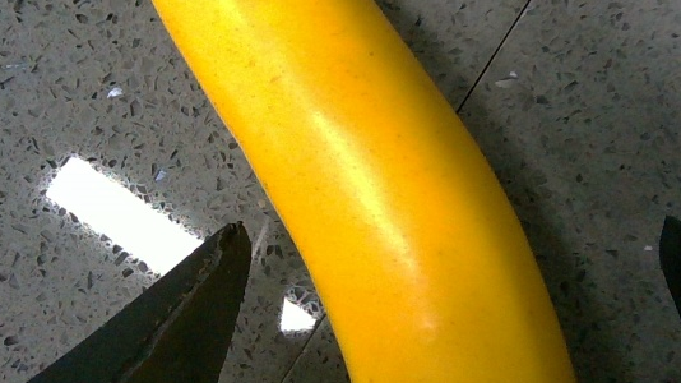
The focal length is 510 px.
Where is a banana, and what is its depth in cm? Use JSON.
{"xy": [393, 207], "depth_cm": 8.4}
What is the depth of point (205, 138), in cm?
12.3
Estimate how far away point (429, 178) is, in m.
0.086
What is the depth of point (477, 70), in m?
0.127
